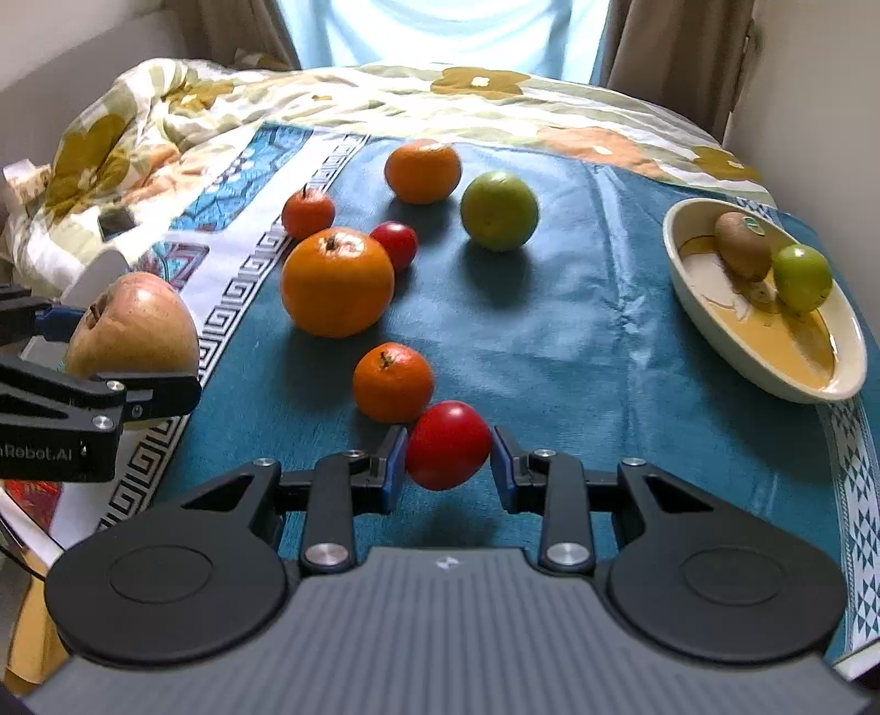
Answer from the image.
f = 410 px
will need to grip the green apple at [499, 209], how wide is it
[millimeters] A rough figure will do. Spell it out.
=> Fifty-one millimetres
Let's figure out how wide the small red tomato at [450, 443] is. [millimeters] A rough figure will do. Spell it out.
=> Twenty-five millimetres
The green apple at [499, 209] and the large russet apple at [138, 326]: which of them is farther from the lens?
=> The green apple
